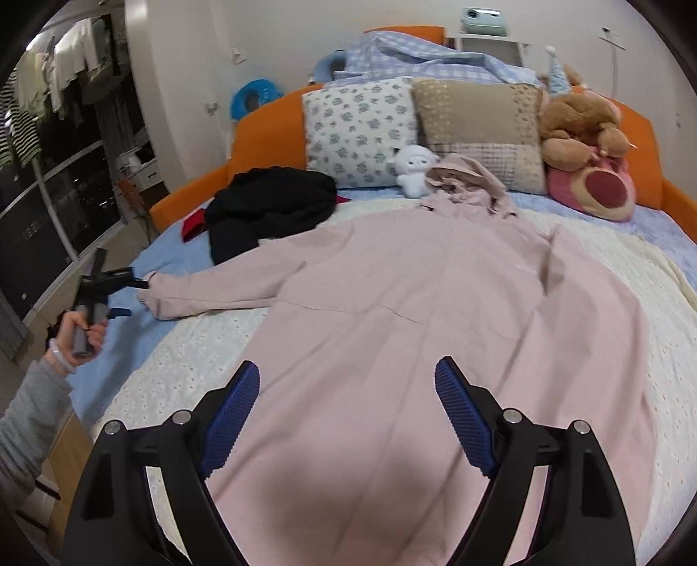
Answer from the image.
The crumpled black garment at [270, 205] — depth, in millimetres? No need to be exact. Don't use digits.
Six hundred seven millimetres
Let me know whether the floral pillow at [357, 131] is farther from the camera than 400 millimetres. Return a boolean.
True
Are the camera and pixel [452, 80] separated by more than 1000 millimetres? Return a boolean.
False
